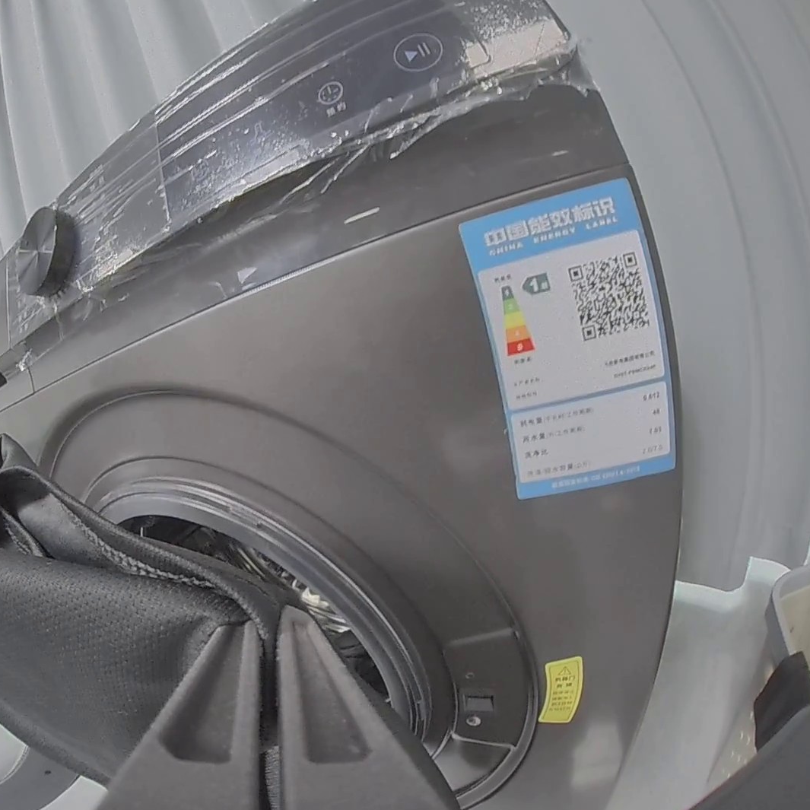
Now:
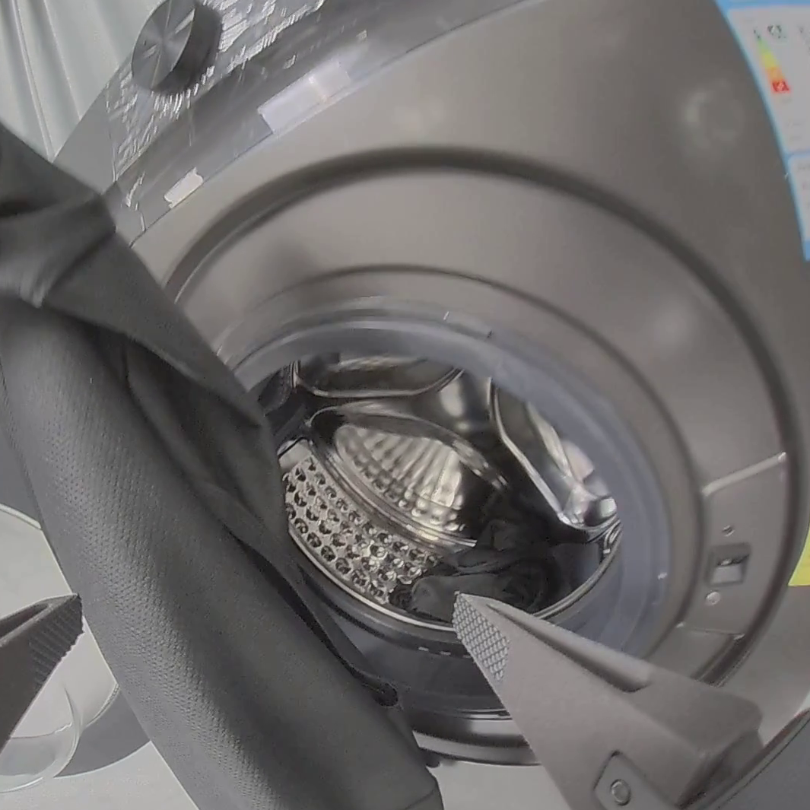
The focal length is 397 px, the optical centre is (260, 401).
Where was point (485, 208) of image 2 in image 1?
[251, 434]
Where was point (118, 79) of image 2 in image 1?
[13, 256]
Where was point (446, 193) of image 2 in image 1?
[225, 418]
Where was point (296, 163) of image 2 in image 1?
[124, 380]
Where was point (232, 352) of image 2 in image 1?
[96, 500]
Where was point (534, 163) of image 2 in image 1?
[277, 412]
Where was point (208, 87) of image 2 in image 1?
[64, 305]
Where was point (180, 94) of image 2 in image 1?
[52, 297]
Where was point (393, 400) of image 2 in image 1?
hidden
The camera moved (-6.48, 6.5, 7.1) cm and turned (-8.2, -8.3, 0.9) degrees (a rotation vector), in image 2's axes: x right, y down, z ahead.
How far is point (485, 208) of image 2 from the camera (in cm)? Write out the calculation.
Same point in image 1: (251, 434)
Lens distortion: too large to triangulate
Depth ≈ 13.8 cm
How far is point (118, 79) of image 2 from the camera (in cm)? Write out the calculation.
Same point in image 1: (13, 256)
Lens distortion: too large to triangulate
Depth ≈ 21.5 cm
